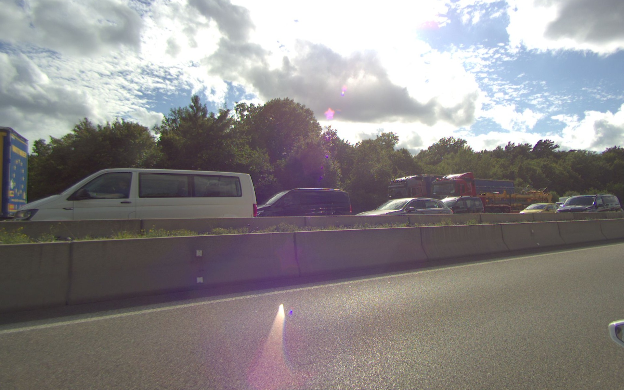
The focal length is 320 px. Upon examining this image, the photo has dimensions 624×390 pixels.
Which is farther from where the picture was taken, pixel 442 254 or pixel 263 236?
pixel 442 254

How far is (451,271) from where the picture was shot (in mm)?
6576

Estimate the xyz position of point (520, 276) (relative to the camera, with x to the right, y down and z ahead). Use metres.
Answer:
(3.96, 1.46, 6.16)

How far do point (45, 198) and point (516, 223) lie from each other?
496 inches

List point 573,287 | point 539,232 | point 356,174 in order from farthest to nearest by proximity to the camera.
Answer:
point 356,174
point 539,232
point 573,287

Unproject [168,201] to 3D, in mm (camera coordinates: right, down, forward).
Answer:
(-3391, 90, 7461)

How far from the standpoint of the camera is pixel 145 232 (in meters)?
5.33

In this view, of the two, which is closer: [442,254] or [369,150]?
[442,254]

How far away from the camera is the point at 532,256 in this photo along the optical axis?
27.6 feet

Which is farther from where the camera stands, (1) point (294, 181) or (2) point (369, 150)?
(2) point (369, 150)

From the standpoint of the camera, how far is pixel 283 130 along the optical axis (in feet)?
187

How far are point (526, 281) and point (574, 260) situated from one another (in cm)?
329

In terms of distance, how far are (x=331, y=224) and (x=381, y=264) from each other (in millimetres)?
1366

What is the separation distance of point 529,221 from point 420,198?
1733 cm

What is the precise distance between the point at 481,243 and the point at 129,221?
884 centimetres

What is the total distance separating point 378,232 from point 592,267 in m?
4.70

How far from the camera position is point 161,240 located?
16.5ft

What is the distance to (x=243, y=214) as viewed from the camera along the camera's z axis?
838cm

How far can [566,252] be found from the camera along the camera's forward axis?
29.6 feet

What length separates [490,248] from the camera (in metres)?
9.19

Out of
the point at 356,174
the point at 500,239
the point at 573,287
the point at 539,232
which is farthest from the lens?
the point at 356,174

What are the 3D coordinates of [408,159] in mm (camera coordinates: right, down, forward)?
(19148, -7494, 65056)

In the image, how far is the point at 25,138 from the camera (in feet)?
42.7
